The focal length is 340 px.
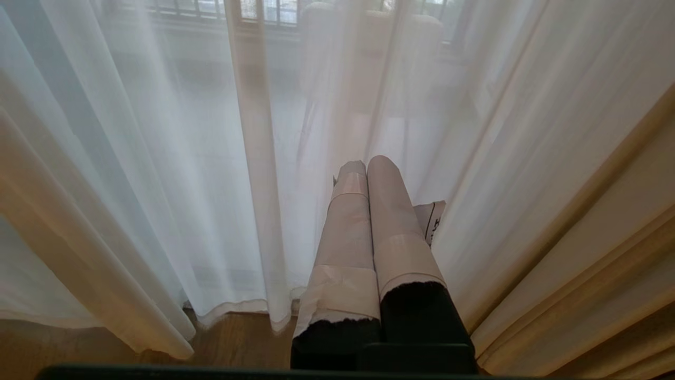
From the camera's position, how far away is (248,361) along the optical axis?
97.0cm

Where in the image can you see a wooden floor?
(237,338)
